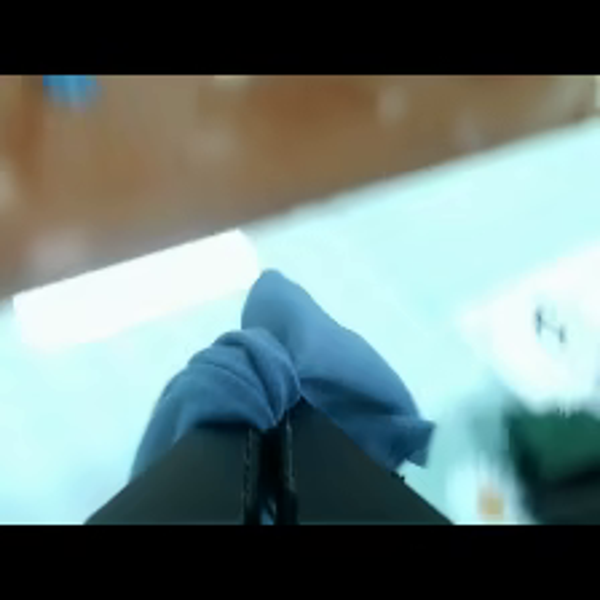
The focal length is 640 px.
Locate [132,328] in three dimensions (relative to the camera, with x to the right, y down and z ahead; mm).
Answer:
(-170, 20, 742)

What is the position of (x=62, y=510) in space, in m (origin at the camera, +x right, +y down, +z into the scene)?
(-0.198, 0.183, 0.587)

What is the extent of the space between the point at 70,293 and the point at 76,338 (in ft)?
0.21

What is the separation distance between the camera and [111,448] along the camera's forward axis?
639 millimetres

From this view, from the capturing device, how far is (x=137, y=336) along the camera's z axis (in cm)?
73.7

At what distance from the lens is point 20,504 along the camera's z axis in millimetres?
578

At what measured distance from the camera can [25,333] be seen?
698mm

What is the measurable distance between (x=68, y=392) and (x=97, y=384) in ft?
0.10

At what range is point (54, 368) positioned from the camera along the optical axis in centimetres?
68.1

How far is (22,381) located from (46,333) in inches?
2.64

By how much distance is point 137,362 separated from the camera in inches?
28.08

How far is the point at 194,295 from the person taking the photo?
2.515ft

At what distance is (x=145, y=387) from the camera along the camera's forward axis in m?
0.70

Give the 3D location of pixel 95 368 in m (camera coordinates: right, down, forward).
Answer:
(-0.199, 0.063, 0.695)

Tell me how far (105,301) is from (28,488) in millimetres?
243

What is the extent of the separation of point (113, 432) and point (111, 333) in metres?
0.13

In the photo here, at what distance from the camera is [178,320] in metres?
0.77
